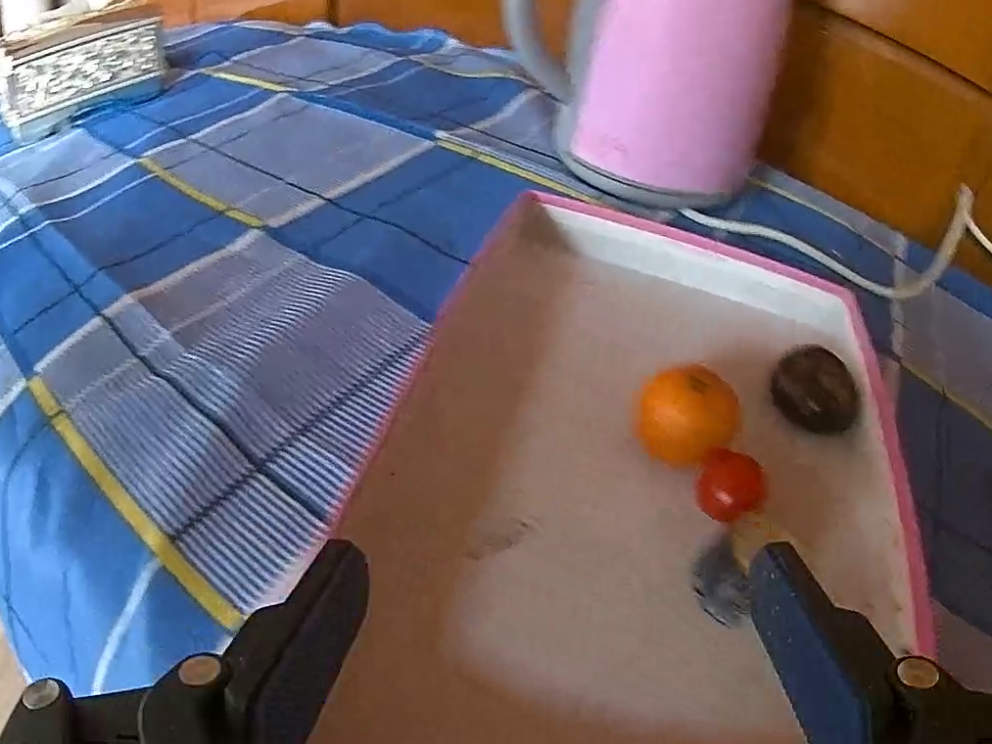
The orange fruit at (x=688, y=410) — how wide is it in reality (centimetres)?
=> 3.9
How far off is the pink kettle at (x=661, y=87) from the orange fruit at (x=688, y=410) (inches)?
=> 9.2
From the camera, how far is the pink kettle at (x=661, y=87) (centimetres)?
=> 33.8
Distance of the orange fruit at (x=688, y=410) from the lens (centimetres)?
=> 21.0
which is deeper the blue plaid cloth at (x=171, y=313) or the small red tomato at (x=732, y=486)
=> blue plaid cloth
